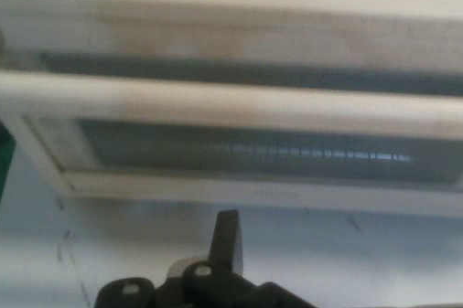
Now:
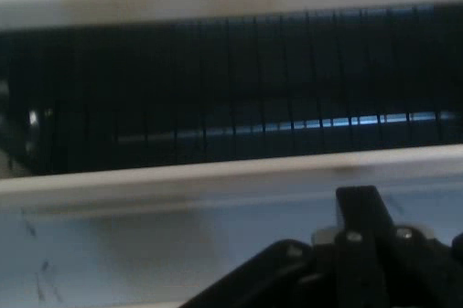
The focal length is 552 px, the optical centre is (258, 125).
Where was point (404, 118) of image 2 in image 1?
[367, 155]
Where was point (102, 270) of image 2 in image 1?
[110, 244]
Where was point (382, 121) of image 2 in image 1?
[349, 155]
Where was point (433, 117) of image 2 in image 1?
[389, 157]
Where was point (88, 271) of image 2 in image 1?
[99, 243]
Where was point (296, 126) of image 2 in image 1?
[279, 152]
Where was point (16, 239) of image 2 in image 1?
[47, 212]
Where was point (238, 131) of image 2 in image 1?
[233, 150]
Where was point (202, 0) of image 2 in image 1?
[207, 25]
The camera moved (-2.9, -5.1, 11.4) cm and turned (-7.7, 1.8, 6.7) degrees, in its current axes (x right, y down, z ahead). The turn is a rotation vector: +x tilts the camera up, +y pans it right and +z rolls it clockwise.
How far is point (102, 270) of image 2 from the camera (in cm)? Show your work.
In image 1: (110, 244)
Lens distortion: small
Without the rotation = (110, 244) rotated by (7.7, -1.8, -6.7) degrees = (105, 186)
Shift in y = 186 - 270 = -84 px
Pixels from centre = 186 - 125 = 61 px
Depth = (focal length * move down - pixels from centre * move ahead) / shift = (552 * (-5.1) - 61 * 11.4) / (-84) = (-2815.2 - 695.4) / (-84) = -3510.6 / (-84) = 41.8 cm
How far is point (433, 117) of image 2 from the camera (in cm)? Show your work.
In image 1: (389, 157)
Lens distortion: small
Without the rotation = (389, 157) rotated by (7.7, -1.8, -6.7) degrees = (370, 68)
Shift in x = 370 - 433 = -63 px
Pixels from centre = 370 - 258 = 112 px
Depth = (focal length * move right - pixels from centre * move ahead) / shift = (552 * (-2.9) - 112 * 11.4) / (-63) = (-1600.8 - 1276.8) / (-63) = -2877.6 / (-63) = 45.7 cm
